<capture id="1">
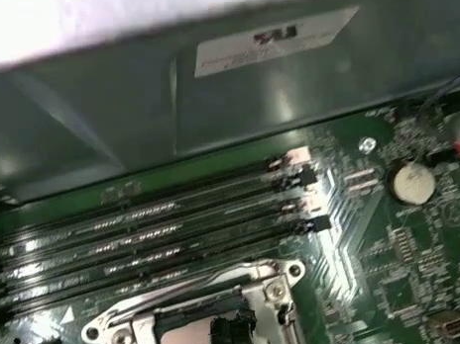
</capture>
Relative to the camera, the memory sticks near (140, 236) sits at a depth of 6.8 in.
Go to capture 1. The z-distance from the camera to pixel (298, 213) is 7.0 in.
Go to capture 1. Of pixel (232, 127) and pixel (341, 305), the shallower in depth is pixel (232, 127).
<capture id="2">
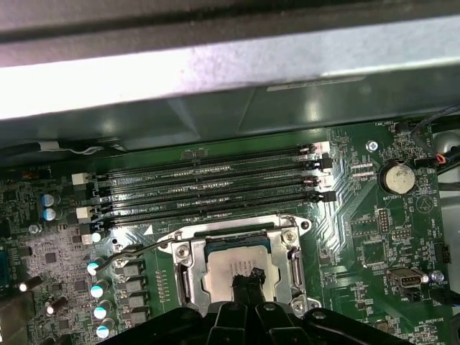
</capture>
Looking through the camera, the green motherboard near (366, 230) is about 7.6 in away.
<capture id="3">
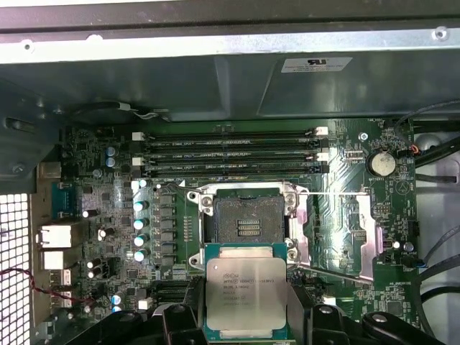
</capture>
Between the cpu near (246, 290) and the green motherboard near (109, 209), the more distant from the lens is the green motherboard.
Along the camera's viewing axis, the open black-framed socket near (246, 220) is 9.5 in out.
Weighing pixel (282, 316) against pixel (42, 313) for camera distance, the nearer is pixel (282, 316).
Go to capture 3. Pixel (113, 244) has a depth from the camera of 9.7 in.
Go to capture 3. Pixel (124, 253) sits 9.6 in from the camera.
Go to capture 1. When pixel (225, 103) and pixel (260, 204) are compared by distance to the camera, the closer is pixel (225, 103).
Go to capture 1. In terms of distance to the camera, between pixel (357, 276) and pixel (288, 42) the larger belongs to pixel (357, 276).
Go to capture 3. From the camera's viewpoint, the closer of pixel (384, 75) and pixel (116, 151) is pixel (384, 75).
